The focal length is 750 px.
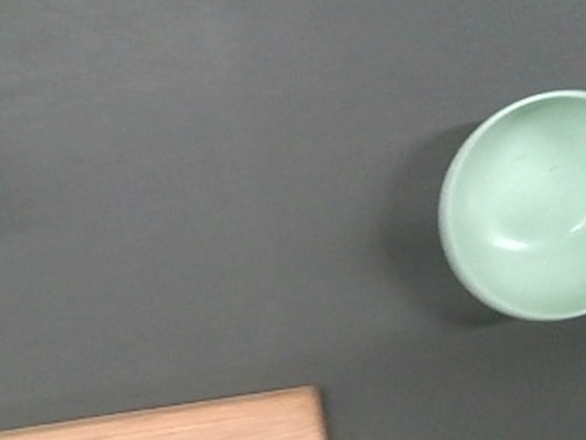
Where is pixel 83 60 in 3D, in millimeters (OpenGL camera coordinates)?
(-134, 101, -483)

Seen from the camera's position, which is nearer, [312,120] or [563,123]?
[563,123]

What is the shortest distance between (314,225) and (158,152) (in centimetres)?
11.2

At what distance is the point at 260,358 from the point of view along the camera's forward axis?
0.511m

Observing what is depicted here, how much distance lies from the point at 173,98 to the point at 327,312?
0.173m

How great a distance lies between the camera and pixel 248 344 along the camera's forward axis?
0.510 meters

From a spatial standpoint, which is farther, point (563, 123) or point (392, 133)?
point (392, 133)

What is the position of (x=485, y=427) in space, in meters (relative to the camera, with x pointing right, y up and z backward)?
(0.135, -0.147, -0.515)

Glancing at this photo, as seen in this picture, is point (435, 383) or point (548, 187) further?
point (435, 383)

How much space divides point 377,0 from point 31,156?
9.60 inches

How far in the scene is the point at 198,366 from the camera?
51.3 centimetres

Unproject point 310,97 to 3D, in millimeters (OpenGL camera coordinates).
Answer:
(11, 78, -483)

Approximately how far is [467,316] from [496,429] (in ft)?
0.285

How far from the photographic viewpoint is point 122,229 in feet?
1.638

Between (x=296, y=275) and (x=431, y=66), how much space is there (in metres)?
0.160

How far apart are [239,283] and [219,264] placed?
0.060 feet

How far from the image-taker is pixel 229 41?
1.573 feet

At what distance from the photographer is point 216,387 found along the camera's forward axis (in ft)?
1.690

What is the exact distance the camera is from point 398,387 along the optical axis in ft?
1.680

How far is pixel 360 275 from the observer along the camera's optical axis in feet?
1.642

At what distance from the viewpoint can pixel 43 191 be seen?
1.629ft
